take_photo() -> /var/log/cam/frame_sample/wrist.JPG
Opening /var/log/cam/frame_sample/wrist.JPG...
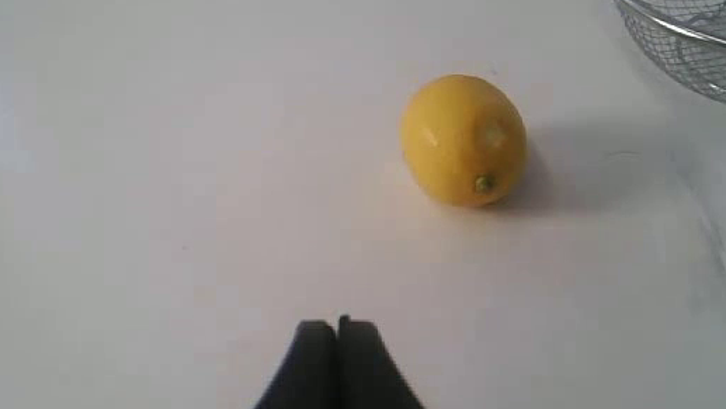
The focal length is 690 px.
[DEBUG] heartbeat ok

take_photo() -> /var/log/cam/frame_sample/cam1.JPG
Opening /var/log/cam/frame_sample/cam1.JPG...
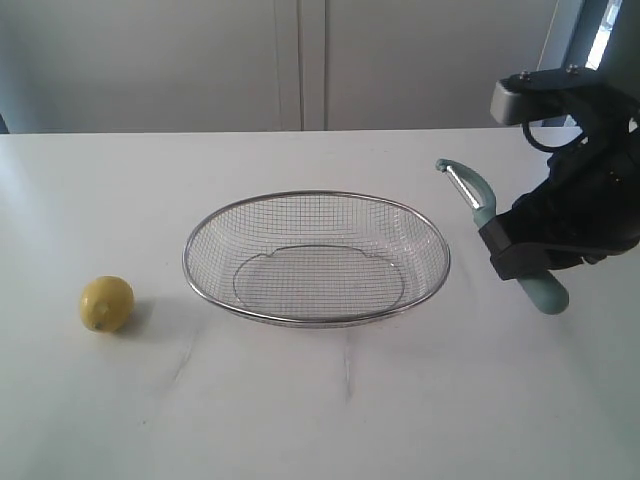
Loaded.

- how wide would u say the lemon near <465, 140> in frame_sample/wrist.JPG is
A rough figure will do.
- The breadth of the lemon near <465, 140> in frame_sample/wrist.JPG is about 52 millimeters.
